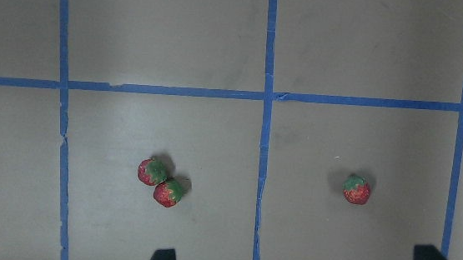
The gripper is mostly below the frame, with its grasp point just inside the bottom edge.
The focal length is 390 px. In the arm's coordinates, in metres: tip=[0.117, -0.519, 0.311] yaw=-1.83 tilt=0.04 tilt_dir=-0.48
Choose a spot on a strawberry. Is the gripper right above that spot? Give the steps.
Strawberry: pixel (151, 170)
Spot straight below the gripper: (273, 147)
Gap right in the image: about -0.141 m
Gap up in the image: about -0.021 m
Image right, in the arm's axes = (cos(yaw), sin(yaw)) = (cos(-1.83), sin(-1.83)) = (-0.256, -0.967)
Image up, in the arm's axes = (-sin(yaw), cos(yaw)) = (0.967, -0.256)
Move = gap right * image right + gap up * image up = -0.141 * (-0.256, -0.967) + (-0.021) * (0.967, -0.256) = (0.016, 0.142) m
Goal = tip + move = (0.117, -0.519) + (0.016, 0.142) = (0.133, -0.377) m
Distance to move = sqrt(0.016^2 + 0.142^2) = 0.143 m
Lined up (within 0.02 m)? 0.143 >= 0.02, so no
